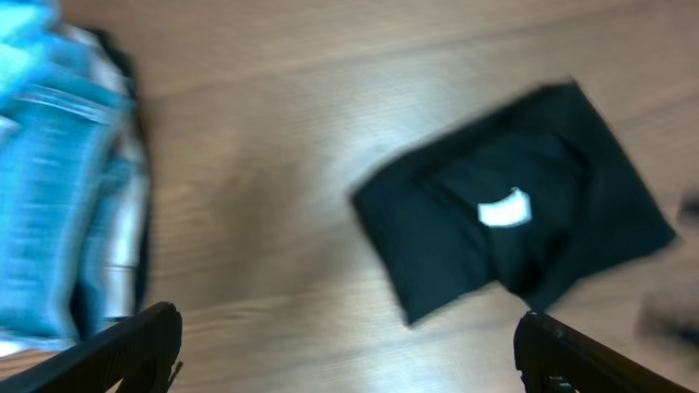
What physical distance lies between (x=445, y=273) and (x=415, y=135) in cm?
13.9

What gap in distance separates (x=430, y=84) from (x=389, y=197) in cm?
11.7

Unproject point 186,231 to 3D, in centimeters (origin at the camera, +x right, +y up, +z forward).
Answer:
(-15.9, -3.3, 34.2)

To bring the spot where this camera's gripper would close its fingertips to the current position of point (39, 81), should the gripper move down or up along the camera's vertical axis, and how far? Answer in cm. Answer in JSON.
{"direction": "up", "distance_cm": 10.6}

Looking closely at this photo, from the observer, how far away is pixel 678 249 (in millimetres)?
365

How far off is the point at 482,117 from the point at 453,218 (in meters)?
0.104

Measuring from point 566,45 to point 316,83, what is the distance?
0.251 m

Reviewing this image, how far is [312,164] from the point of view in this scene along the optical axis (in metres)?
0.344

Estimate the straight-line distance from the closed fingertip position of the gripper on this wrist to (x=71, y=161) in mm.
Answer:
225

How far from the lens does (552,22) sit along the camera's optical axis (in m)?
0.348

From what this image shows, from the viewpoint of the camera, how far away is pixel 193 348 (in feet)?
1.139

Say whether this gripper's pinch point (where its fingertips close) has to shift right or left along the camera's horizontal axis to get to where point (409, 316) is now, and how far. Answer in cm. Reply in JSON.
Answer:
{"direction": "right", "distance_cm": 6.0}

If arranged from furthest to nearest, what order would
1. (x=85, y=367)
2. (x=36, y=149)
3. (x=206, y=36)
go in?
(x=206, y=36) → (x=36, y=149) → (x=85, y=367)

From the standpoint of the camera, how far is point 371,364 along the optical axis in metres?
0.356

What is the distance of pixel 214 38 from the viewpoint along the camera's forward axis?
334 mm

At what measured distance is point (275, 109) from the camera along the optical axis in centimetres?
34.0

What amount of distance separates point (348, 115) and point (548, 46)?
0.690ft

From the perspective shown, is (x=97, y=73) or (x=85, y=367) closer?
(x=85, y=367)

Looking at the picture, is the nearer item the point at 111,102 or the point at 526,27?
the point at 111,102

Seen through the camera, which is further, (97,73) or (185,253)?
(185,253)

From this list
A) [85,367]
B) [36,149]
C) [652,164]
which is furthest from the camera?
[652,164]

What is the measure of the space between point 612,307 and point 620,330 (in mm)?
27

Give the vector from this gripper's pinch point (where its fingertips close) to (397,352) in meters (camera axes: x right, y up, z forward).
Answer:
(0.048, -0.122, 0.262)

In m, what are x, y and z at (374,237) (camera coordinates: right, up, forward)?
(0.023, -0.039, 0.350)

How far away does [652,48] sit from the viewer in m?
0.354

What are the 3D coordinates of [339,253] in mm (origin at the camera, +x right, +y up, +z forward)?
(-11, -55, 349)

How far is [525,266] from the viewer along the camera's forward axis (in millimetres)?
335
